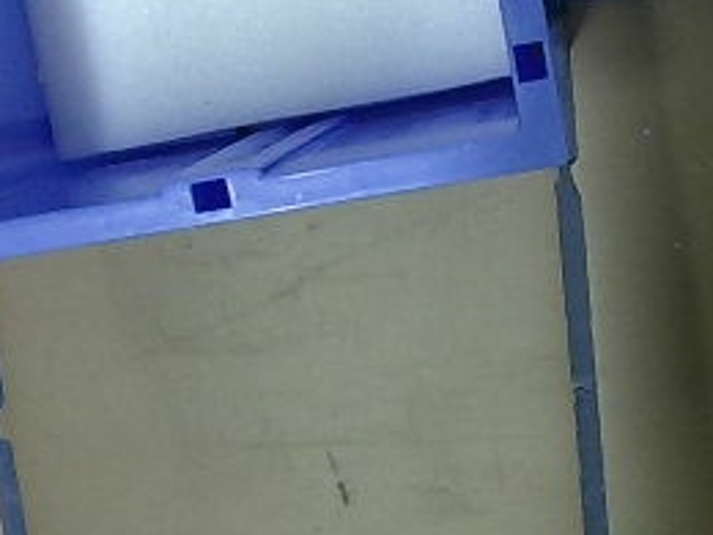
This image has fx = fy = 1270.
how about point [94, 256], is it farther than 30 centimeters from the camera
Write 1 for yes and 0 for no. 1
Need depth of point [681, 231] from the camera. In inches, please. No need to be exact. 19 inches
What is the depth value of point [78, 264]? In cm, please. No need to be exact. 53 centimeters
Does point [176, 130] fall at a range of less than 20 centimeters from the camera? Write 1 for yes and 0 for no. 0
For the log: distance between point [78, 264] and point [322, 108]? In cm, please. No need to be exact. 13 centimeters
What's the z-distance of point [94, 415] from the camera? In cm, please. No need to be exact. 55 centimeters
